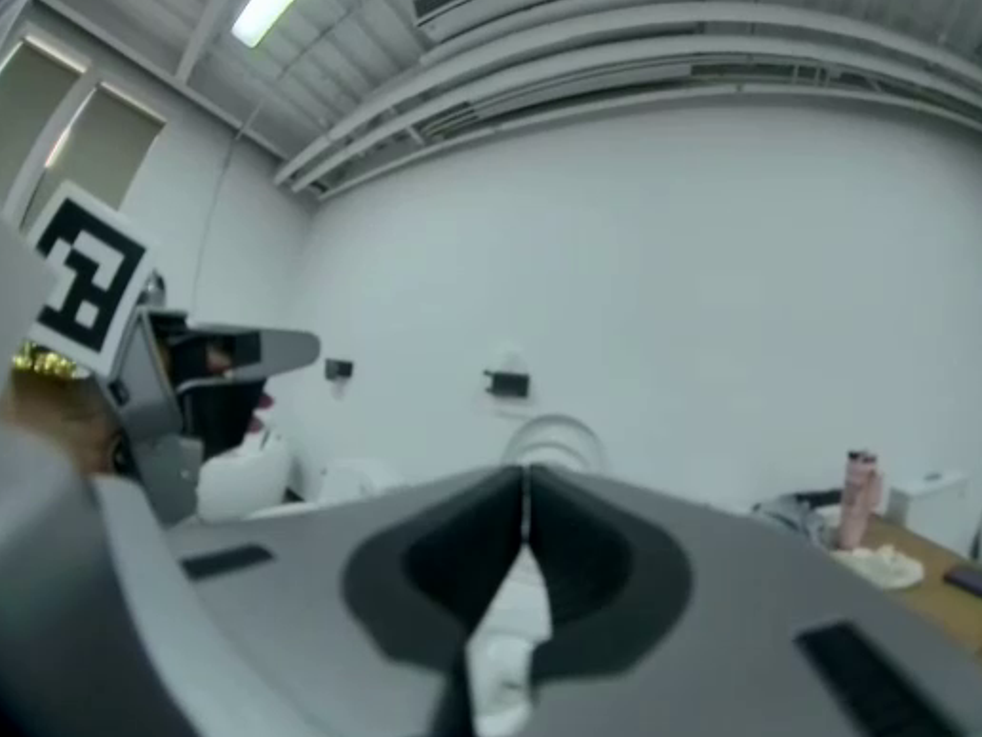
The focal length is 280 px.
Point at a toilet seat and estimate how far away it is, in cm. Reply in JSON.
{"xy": [558, 423], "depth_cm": 90.1}
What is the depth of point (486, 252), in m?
1.401
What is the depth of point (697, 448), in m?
0.865
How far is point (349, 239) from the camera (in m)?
1.980
